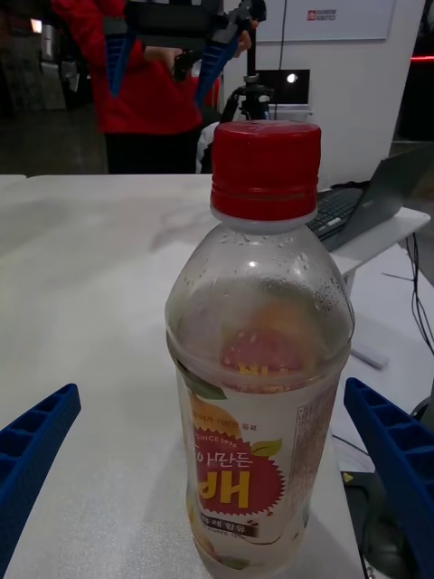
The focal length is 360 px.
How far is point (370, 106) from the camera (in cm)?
233.2
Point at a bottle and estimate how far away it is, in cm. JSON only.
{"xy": [259, 335], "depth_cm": 10.3}
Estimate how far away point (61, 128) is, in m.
4.033
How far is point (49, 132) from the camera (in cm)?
392.9
